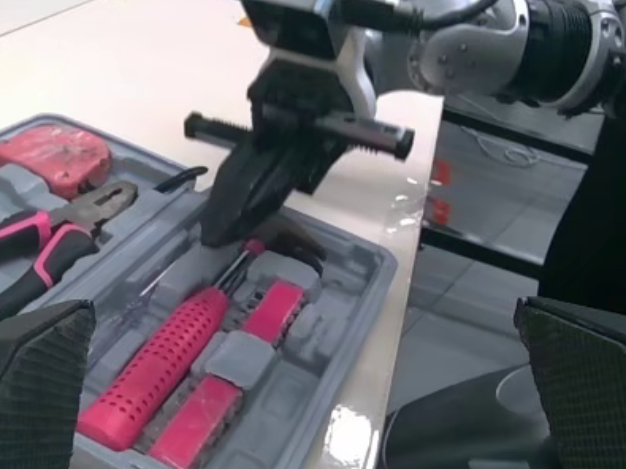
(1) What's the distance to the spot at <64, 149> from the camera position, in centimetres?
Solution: Roughly 35.8cm from the viewpoint.
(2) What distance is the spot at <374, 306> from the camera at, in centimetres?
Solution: Close to 31.5cm.
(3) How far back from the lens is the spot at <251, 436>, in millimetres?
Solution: It's roughly 240mm from the lens.
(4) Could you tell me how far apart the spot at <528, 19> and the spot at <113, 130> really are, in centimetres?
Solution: roughly 27.4cm
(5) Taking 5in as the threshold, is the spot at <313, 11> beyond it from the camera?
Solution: yes
